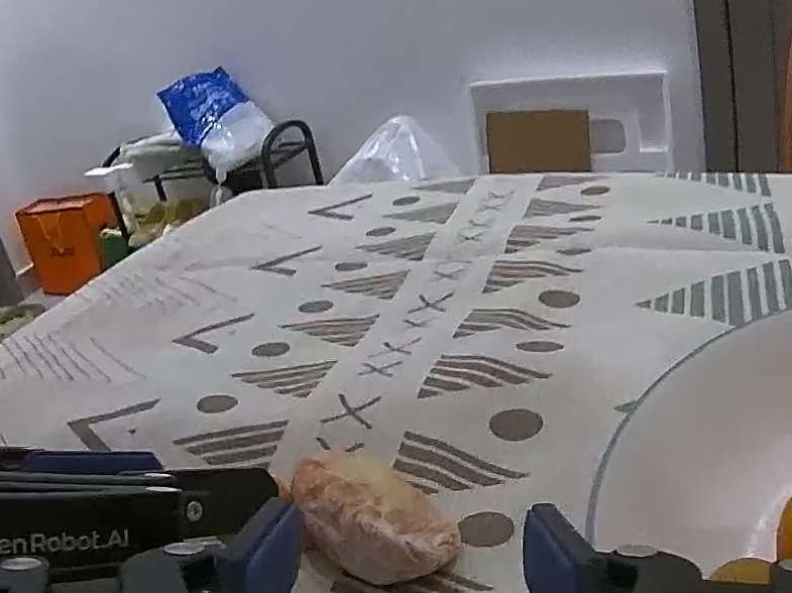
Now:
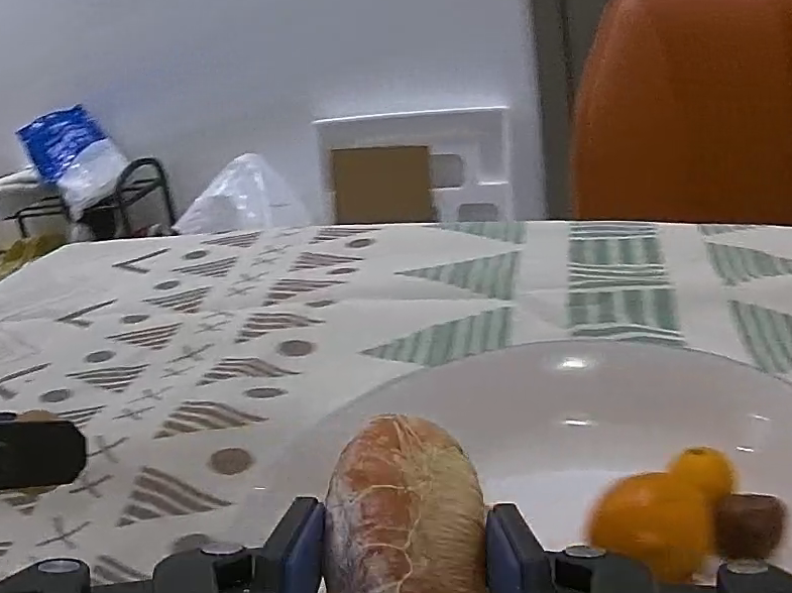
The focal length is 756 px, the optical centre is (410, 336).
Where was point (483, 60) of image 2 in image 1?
[639, 25]
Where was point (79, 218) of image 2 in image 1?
[223, 181]
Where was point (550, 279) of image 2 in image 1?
out of view
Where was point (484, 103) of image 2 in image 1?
[642, 68]
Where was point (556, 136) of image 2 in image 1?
[717, 103]
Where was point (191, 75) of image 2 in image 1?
[338, 36]
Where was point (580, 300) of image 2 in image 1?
out of view
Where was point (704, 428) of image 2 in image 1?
out of view
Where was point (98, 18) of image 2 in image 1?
out of view
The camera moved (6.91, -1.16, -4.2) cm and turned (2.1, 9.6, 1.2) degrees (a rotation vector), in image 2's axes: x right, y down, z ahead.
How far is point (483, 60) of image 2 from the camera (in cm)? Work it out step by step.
In image 1: (639, 25)
Lens distortion: too large to triangulate
Estimated depth ≈ 160.5 cm
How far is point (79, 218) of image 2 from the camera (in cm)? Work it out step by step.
In image 1: (223, 181)
Lens distortion: too large to triangulate
Estimated depth ≈ 186.3 cm
